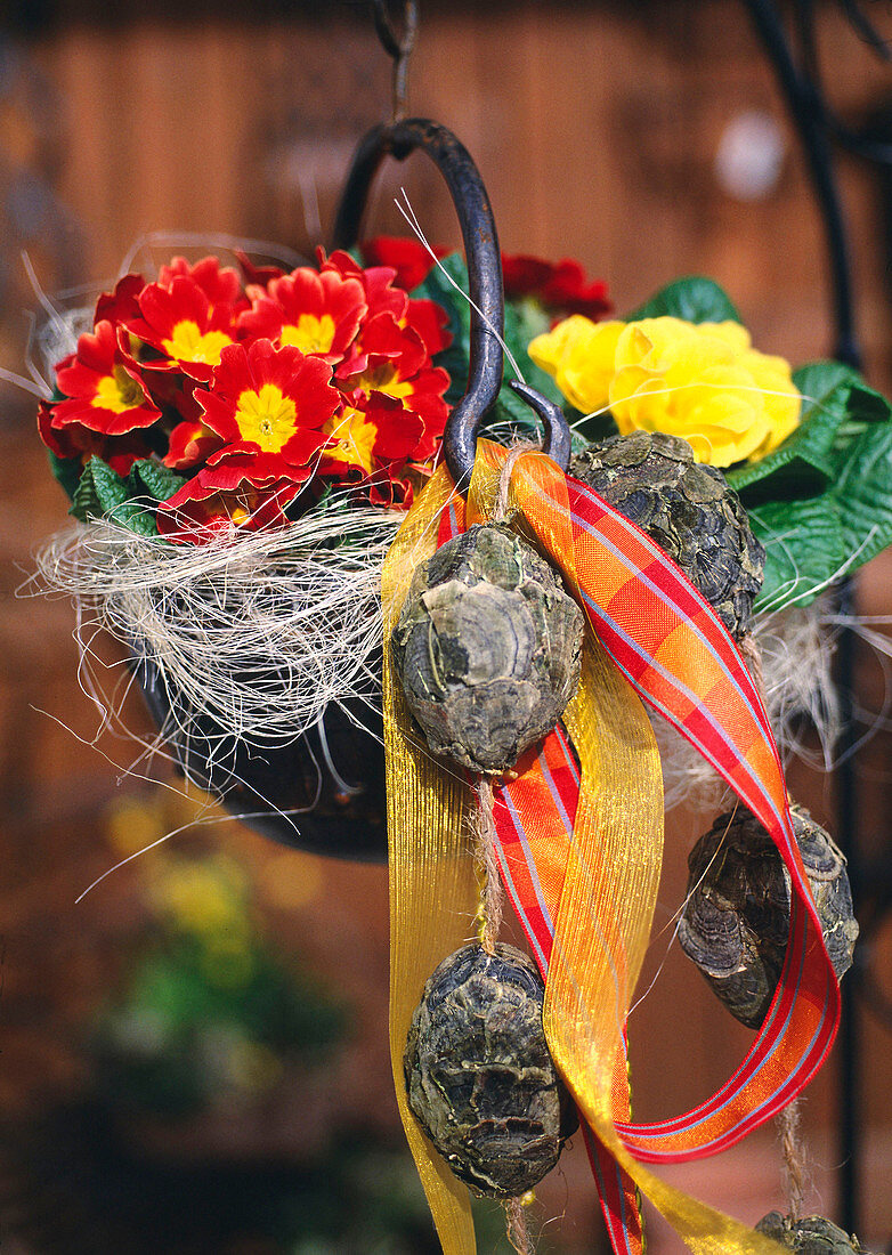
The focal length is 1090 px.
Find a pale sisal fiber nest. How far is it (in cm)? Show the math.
Pixel: (327, 631)
Edge pixels: (46, 588), (836, 706)
Size in pixels = sqrt((836 - 46)^2 + (706 - 588)^2) = 799 px
Real size: about 19.0 cm
Depth = focal length * real size / size in pixels = 1090 * 19.0 / 799 = 25.9 cm
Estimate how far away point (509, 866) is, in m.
0.223
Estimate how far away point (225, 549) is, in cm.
24.8
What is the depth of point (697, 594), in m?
0.221
